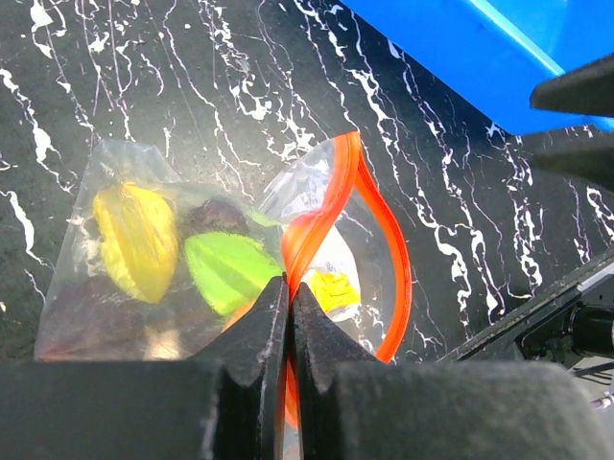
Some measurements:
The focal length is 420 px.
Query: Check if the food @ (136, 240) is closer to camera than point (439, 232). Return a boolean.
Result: true
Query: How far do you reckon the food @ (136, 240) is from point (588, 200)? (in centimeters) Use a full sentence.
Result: In the real scene, the food @ (136, 240) and point (588, 200) are separated by 56.9 cm, point to point.
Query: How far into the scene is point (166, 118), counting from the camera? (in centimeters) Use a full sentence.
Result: The range from the camera to point (166, 118) is 37.0 cm.
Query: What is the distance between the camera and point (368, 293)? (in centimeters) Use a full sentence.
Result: Along the camera's viewing axis, point (368, 293) is 42.6 cm out.
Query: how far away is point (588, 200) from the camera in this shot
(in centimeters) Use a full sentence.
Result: Point (588, 200) lies at roughly 56.5 cm from the camera.
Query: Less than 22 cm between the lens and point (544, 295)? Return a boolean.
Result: false
